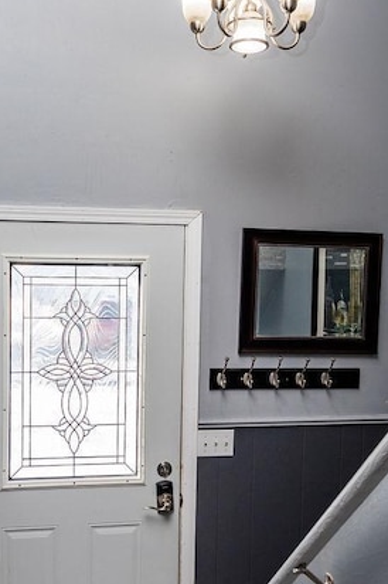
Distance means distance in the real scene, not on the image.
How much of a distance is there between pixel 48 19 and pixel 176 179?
818 mm

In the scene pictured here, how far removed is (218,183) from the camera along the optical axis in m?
3.57

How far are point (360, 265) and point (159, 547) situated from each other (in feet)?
5.04

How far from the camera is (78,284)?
3.42m

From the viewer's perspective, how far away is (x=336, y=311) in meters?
3.69

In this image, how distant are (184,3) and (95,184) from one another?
0.81 m

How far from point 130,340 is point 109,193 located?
2.04 feet

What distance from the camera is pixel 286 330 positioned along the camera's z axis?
11.9ft

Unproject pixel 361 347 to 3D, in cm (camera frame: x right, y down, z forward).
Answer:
(75, 26, 373)

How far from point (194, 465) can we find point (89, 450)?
46 centimetres

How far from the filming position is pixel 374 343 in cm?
375

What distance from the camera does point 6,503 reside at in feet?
11.0

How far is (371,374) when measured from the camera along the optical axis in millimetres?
3757

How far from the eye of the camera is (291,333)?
3.63 m

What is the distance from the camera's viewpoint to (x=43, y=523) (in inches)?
133

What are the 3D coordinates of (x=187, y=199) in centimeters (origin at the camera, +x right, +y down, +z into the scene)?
(-3, -39, 353)

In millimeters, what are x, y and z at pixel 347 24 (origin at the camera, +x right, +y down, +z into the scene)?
(666, -1157, 3732)

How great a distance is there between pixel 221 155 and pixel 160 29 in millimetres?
572
